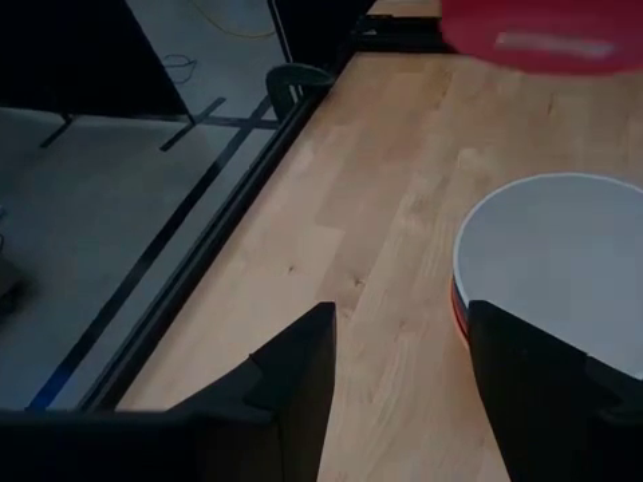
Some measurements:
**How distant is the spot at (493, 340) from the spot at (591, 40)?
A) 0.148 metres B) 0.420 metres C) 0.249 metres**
A) 0.148 metres

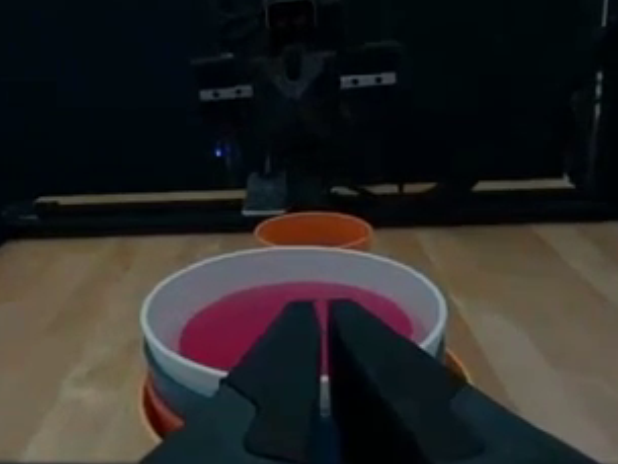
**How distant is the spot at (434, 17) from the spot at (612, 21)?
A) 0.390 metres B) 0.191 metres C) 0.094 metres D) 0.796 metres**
A) 0.390 metres

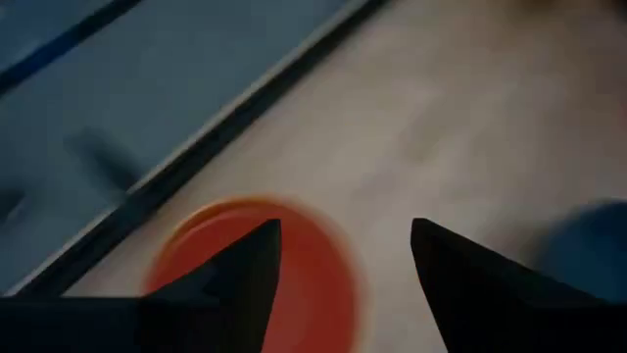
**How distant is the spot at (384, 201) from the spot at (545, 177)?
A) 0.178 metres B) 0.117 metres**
A) 0.178 metres

